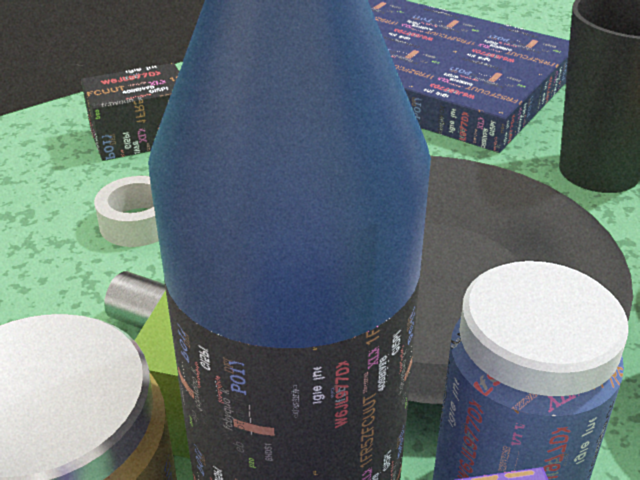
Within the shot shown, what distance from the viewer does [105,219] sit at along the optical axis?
1.609 ft

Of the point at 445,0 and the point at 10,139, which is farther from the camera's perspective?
the point at 445,0

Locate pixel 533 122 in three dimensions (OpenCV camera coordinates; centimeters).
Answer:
(15.6, -8.6, 61.4)

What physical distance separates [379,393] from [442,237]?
0.863 feet

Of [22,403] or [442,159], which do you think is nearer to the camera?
[22,403]

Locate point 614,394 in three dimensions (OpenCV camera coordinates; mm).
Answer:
(100, 52, 286)

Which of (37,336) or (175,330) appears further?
(37,336)

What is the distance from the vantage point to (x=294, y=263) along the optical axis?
0.665ft

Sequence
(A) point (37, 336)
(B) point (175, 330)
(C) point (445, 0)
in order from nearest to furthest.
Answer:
1. (B) point (175, 330)
2. (A) point (37, 336)
3. (C) point (445, 0)

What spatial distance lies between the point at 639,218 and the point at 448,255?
130 millimetres

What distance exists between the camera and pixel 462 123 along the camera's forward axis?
584 millimetres

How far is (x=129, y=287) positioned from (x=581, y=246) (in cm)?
24.7

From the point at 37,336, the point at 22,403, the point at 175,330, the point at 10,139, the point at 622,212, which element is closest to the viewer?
the point at 175,330

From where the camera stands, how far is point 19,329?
299mm

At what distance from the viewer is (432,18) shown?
69.3 centimetres

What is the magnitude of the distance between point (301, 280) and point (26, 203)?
14.74 inches

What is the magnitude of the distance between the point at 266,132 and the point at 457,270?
29.8cm

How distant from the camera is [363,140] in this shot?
0.20m

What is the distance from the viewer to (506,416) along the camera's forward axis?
282 millimetres

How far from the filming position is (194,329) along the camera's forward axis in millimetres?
230

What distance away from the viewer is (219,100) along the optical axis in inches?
7.66

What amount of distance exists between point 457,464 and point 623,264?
0.606 ft

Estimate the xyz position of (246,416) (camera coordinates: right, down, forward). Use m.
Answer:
(-0.021, 0.050, 0.240)
